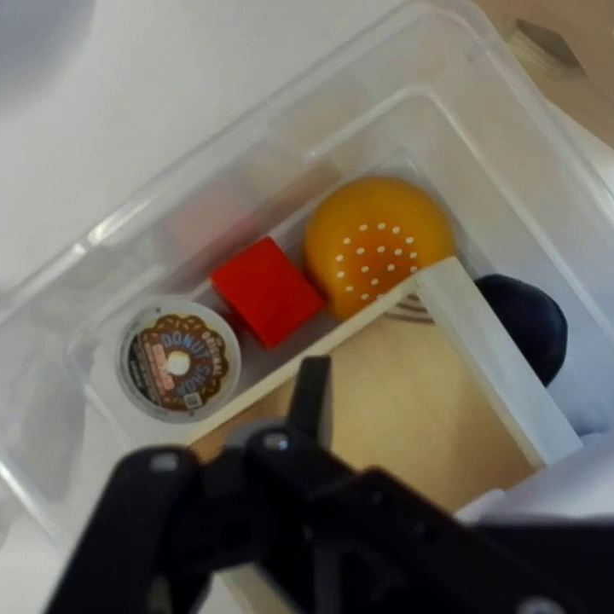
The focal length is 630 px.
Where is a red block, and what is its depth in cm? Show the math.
Position in the image: (267, 292)
Endpoints: (235, 255), (299, 326)
Apparent span = √((299 − 235)² + (326 − 255)²) = 96 px
Physical span ≈ 3.9 cm
Depth = focal length × physical span ÷ apparent span = 630 × 3.9 ÷ 96 = 25.6 cm
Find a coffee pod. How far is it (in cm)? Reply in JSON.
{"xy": [179, 361], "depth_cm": 24.1}
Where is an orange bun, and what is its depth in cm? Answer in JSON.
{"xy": [379, 243], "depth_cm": 26.9}
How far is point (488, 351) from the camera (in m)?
0.22
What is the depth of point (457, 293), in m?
0.22
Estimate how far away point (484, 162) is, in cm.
24.8
